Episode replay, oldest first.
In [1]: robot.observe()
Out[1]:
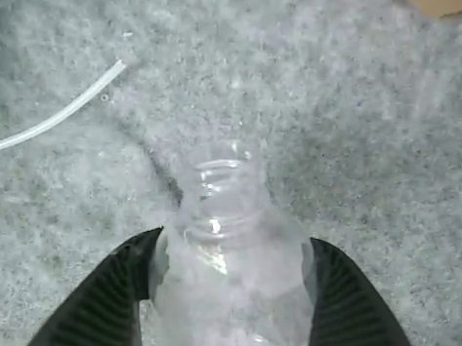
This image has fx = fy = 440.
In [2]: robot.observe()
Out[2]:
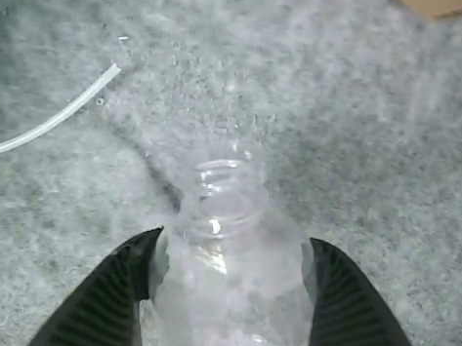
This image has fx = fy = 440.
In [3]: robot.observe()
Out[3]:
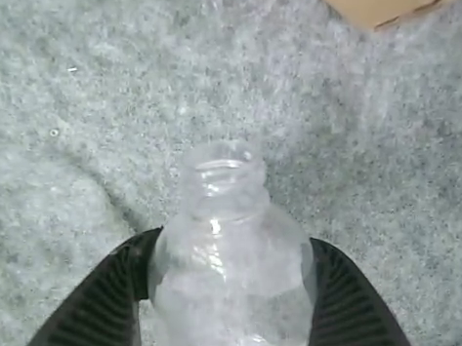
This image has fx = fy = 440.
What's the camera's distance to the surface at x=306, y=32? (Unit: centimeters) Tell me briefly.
15.9 cm or so.

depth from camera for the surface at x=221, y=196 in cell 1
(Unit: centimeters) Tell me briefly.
Roughly 12.3 cm.

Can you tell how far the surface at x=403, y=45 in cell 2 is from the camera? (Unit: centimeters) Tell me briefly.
The depth is 15.8 cm.

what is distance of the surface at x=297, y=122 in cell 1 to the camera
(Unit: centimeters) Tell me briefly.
Roughly 16.5 cm from the viewpoint.

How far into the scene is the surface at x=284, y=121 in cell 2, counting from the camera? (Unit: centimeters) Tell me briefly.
The surface at x=284, y=121 in cell 2 sits about 16.4 cm away.

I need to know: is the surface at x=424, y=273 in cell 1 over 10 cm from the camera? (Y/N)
Y.

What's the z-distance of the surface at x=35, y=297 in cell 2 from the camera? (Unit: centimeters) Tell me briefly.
It's roughly 18.0 cm from the lens.

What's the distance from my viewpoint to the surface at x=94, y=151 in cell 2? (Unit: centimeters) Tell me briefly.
About 16.5 cm from the camera.

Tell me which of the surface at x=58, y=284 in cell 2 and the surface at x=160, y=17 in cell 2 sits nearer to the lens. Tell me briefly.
The surface at x=160, y=17 in cell 2, it seems.

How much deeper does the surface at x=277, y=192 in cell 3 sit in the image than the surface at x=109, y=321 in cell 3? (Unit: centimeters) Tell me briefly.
It's 7.5 cm deeper.

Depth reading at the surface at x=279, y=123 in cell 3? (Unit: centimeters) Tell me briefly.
16.5 cm, roughly.

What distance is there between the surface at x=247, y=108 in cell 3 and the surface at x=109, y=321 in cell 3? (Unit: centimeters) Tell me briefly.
9.4 cm or so.

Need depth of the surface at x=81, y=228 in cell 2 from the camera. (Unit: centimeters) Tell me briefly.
Estimated at 17.3 cm.

